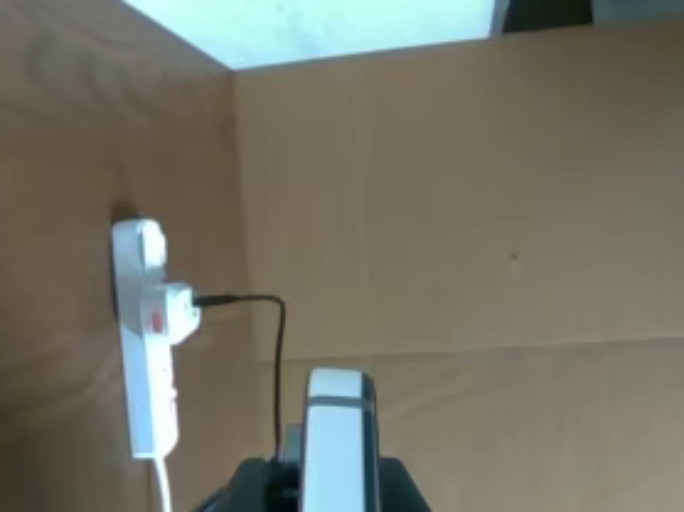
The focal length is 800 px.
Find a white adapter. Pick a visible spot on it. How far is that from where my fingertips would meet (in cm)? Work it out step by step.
Where the fingertips would meet: pixel (317, 500), depth ≈ 9.5 cm
White adapter: pixel (158, 313), depth ≈ 66.8 cm
Ahead = object depth − fingertip depth = 66.8 − 9.5 = 57.3 cm
Right of the fingertips ≈ -13.9 cm
Down from the fingertips ≈ 4.6 cm
Straight-line distance = √(ahead² + right² + down²) = √(57.3² + (-13.9)² + 4.6²) = 59.1 cm
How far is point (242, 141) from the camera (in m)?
1.120
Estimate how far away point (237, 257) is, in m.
1.081
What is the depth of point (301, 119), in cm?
110.3
